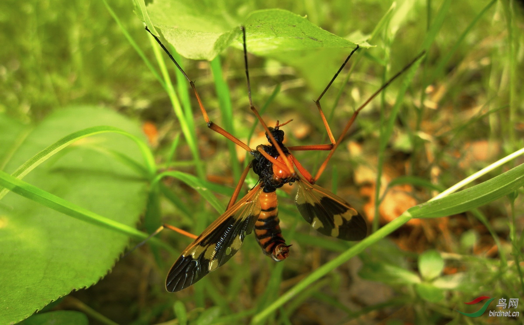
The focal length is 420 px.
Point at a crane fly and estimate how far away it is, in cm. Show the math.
Pixel: (265, 194)
Endpoints: (173, 291), (420, 54)
Span in the image = √((420 − 173)² + (291 − 54)²) = 342 px
Physical span ≈ 5.0 cm
Distance = focal length × physical span / span in the image = 420 × 5.0 / 342 = 6.1 cm
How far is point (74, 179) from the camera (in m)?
0.067
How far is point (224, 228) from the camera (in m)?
0.057
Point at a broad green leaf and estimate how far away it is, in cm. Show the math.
Pixel: (260, 36)
Endpoints: (149, 15), (369, 46)
Span in the image = √((369 − 149)² + (46 − 15)²) = 222 px
Physical span ≈ 3.0 cm
Distance = focal length × physical span / span in the image = 420 × 3.0 / 222 = 5.7 cm
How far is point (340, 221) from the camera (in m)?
0.063
